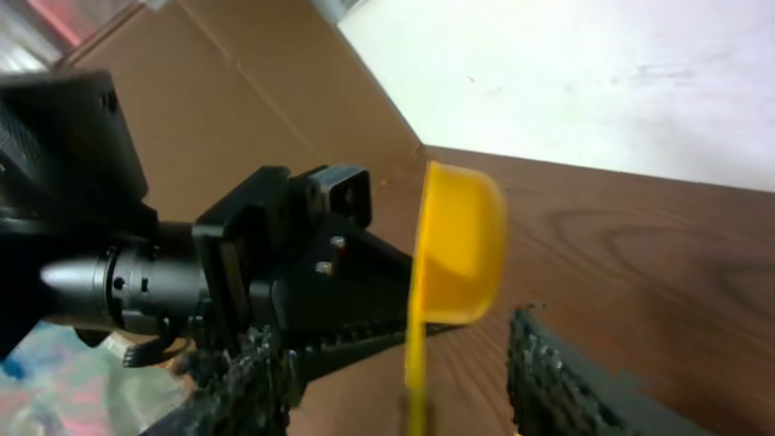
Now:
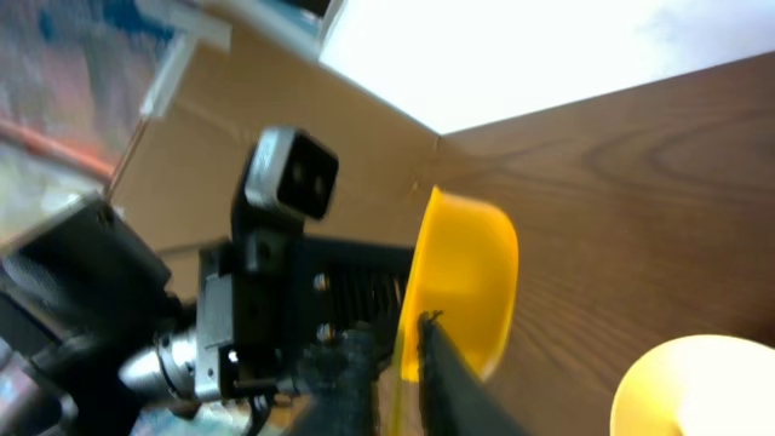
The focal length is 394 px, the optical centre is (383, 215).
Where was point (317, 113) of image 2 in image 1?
[317, 75]
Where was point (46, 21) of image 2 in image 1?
out of view
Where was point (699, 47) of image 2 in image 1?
[680, 160]
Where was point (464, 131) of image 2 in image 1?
[446, 149]
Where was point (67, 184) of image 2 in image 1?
[18, 35]
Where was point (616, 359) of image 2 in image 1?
hidden
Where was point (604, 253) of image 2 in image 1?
[539, 307]
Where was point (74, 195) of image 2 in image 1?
[22, 50]
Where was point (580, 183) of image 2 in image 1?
[538, 237]
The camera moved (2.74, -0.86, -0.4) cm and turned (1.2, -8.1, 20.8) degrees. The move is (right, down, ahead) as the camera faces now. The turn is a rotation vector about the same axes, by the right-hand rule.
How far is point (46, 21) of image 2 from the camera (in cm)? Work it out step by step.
Match in image 1: out of view, so can't triangulate
Estimated depth ~ 73.8 cm
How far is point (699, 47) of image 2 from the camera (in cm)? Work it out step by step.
Match in image 1: (680, 160)
Lens distortion: small
With the camera's turn undone = (680, 160) rotated by (-1.2, 8.1, -20.8) degrees = (731, 38)
Parallax in x = 731 - 699 = 32 px
Pixels from centre = 731 - 383 = 348 px
Depth = (focal length * move right - pixels from centre * move ahead) / parallax = (394 * 2.74 - 348 * (-0.4)) / 32 = (1079.56 - (-139.2)) / 32 = 1218.76 / 32 = 38.1 cm
